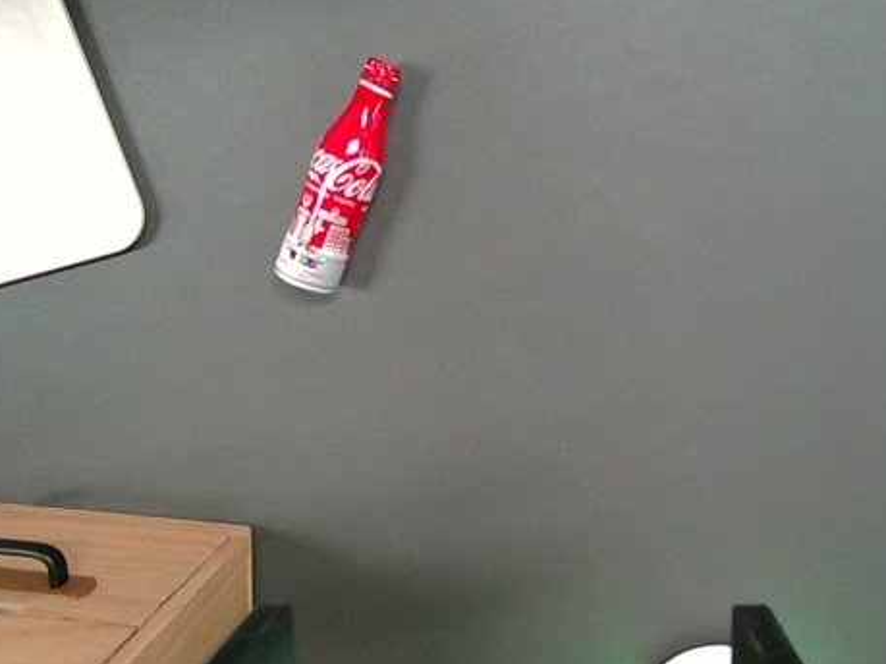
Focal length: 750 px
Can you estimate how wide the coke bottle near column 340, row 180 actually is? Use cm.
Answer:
5.6 centimetres wide.
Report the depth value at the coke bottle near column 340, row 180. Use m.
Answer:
Around 0.583 metres.
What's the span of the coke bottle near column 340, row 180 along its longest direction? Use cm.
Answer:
It's 19.2 centimetres long.
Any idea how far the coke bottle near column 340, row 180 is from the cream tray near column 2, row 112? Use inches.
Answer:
About 11.7 inches apart.
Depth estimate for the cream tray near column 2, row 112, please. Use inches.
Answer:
That's 24.0 inches.
